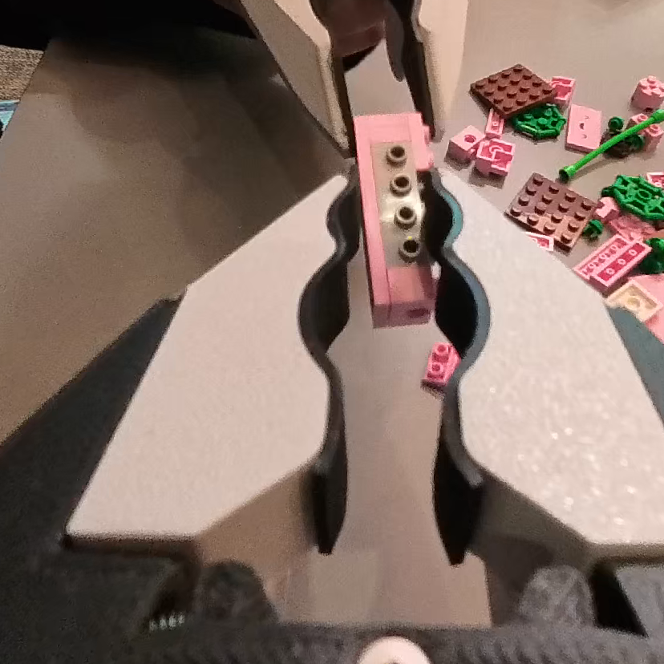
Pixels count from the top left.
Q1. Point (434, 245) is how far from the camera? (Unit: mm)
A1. It's 128 millimeters away.

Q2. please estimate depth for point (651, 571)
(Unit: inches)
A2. Looks like 2.5 inches.

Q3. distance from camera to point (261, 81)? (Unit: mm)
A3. The camera is 310 millimeters from point (261, 81).

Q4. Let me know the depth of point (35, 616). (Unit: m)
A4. About 0.065 meters.

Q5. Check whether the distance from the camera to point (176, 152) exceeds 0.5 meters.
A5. No.

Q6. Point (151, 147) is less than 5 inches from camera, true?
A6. No.

